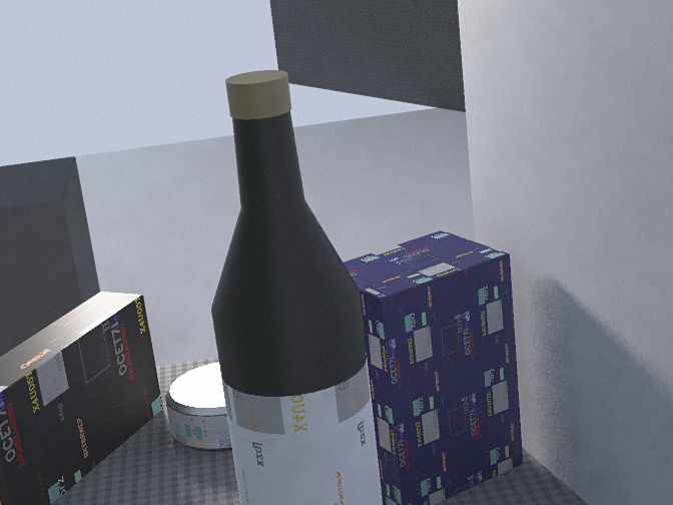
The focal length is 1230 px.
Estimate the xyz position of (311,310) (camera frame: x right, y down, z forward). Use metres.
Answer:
(-0.012, 0.028, 0.595)

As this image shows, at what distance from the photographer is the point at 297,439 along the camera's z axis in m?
0.611

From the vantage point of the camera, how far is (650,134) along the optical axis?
60.7 centimetres

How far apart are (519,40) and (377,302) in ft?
0.568

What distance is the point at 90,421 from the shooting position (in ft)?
2.837

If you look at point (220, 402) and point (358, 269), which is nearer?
point (358, 269)

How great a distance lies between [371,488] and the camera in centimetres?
64.3

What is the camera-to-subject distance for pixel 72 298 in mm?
2877

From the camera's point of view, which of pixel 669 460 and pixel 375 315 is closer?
pixel 669 460

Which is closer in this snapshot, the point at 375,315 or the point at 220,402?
the point at 375,315

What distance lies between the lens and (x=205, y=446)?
87.1 cm

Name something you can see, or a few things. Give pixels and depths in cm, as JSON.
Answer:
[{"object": "box", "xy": [440, 365], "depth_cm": 75.2}, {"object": "bottle", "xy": [288, 326], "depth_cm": 59.2}]

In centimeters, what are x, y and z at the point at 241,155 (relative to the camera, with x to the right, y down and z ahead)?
(-4.5, -4.6, 59.2)

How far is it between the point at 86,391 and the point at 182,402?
6.8cm

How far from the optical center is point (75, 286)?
2868mm

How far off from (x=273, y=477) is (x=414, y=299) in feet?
0.517

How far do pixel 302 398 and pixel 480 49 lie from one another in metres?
0.275

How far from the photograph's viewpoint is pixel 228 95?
0.586 metres
